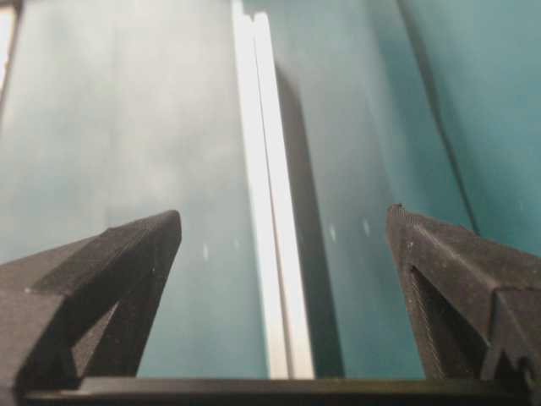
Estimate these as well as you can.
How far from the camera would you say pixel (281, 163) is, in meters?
It's about 0.473 m away.
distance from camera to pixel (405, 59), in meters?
It's 0.580 m away.
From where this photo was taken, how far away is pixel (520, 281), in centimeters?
The camera is 9.3 cm from pixel (520, 281).
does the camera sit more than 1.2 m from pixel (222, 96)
No
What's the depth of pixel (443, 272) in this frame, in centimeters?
Roughly 11.3 cm.
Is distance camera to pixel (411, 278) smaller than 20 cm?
Yes
